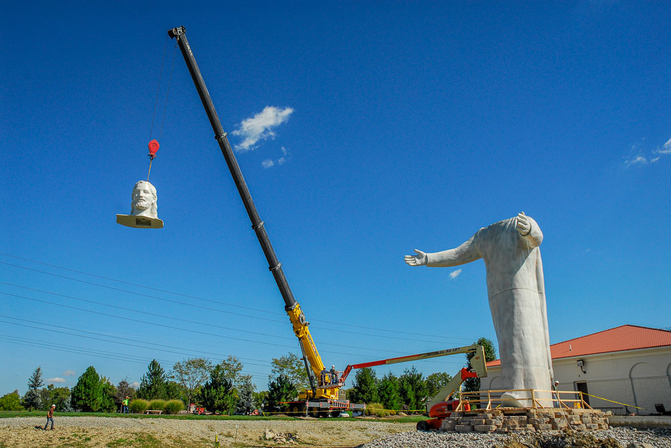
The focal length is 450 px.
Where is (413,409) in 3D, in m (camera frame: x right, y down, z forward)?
(8.41, 20.10, 48.44)

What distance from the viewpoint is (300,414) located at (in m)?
27.8

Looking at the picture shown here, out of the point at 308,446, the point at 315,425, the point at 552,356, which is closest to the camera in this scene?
the point at 308,446

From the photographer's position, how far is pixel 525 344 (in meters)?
15.5

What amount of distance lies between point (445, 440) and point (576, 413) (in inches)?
175

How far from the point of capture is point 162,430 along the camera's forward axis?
20.3 metres

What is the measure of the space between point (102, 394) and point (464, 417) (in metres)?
40.0

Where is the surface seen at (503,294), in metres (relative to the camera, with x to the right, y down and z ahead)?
(6.14, 2.57, 16.30)

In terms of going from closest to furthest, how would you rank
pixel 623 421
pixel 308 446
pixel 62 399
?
1. pixel 623 421
2. pixel 308 446
3. pixel 62 399

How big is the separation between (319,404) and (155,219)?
19117mm

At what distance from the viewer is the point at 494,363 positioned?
1287 inches

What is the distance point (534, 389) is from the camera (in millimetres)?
15156

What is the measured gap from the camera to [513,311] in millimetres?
15906

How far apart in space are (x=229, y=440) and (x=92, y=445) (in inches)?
225

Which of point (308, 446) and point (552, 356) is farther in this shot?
point (552, 356)

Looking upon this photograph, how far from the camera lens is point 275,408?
30250 mm

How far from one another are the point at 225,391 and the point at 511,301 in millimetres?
26882

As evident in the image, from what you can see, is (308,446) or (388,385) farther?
(388,385)

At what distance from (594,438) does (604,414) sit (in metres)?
4.23

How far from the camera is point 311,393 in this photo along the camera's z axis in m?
27.9

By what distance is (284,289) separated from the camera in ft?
88.5

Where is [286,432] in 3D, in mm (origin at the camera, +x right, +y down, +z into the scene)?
(-2344, 10055, 21500)

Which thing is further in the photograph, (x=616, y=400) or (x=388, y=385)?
(x=388, y=385)
